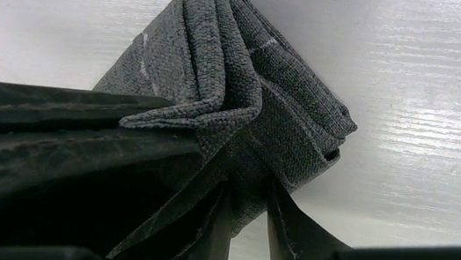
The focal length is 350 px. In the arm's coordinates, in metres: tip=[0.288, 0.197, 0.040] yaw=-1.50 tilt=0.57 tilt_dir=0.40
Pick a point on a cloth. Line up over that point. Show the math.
Cloth: at (301, 121)
Where the gripper would land: (249, 188)
Offset right in the picture ≈ 0.021 m
Offset up in the picture ≈ 0.032 m
Picture right, in the arm's axes = (cos(yaw), sin(yaw)) = (cos(-1.50), sin(-1.50)) = (0.071, -0.997)
Picture up, in the arm's axes = (-sin(yaw), cos(yaw)) = (0.997, 0.071)
Move = offset right × picture right + offset up × picture up = 0.021 × (0.071, -0.997) + 0.032 × (0.997, 0.071) = (0.033, -0.019) m
Target = tip + move = (0.288, 0.197) + (0.033, -0.019) = (0.321, 0.178) m
Length of the move = √(0.033² + (-0.019)²) = 0.038 m
Already lined up (within 0.02 m)? 0.038 ≥ 0.02, so no
